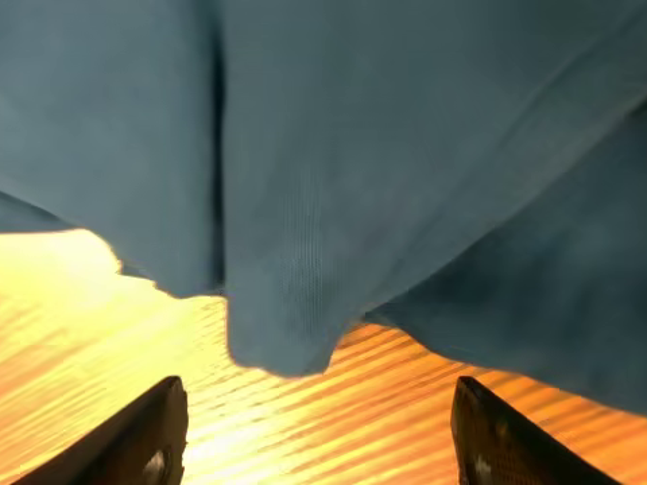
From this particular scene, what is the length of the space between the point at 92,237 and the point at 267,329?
91 mm

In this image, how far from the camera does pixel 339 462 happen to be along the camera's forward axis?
0.652ft

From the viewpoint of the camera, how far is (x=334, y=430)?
196 millimetres

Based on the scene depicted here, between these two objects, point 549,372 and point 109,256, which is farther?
point 109,256

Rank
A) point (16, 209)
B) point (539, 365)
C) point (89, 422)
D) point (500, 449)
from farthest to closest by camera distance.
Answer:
1. point (89, 422)
2. point (16, 209)
3. point (539, 365)
4. point (500, 449)

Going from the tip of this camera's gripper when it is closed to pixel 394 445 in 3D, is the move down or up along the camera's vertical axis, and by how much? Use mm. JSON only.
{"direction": "down", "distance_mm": 57}

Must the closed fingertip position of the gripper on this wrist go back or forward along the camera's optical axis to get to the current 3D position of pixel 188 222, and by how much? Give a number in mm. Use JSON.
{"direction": "forward", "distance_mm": 60}

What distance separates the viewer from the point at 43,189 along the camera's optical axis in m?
0.16

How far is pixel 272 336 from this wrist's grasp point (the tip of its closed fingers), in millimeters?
60

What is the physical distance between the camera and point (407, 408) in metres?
0.19

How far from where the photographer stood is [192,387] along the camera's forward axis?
0.20 m

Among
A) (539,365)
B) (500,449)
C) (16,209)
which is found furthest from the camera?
(16,209)

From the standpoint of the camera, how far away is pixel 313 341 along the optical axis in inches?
5.98

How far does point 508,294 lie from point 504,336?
0.59 inches

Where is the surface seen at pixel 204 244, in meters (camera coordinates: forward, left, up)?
(0.157, 0.043, -0.001)

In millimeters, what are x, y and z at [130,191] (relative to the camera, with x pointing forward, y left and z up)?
(157, 70, 18)

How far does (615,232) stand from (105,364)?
209 millimetres

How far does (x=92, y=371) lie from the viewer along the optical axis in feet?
0.64

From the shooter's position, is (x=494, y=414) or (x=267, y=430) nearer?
(x=494, y=414)

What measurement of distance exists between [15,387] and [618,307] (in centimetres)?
25.1

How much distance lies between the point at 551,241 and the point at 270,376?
4.93 inches

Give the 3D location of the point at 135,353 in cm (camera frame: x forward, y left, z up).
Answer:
(19.3, 8.3, -4.9)

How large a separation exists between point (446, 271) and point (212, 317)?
100mm

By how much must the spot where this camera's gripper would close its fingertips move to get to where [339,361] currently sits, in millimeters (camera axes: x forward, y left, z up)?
(94, -8, -18)

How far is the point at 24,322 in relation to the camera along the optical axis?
0.19 metres

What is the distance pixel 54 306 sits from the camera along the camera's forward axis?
19.1 centimetres
